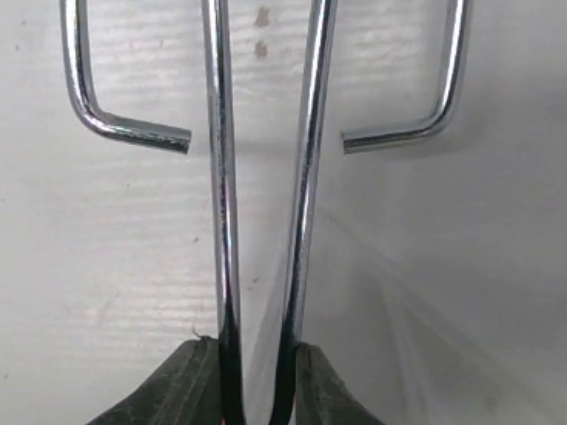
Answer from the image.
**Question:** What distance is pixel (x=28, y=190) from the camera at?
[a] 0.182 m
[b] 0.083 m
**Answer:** a

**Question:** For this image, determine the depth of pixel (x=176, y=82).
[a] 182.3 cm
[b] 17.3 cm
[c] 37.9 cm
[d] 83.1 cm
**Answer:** b

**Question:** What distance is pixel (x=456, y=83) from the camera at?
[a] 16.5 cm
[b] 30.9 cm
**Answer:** a

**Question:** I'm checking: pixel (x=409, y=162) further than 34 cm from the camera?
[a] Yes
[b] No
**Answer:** b

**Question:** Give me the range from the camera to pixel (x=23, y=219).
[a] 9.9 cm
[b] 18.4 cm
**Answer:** b

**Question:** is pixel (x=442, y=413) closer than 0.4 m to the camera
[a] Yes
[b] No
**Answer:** a

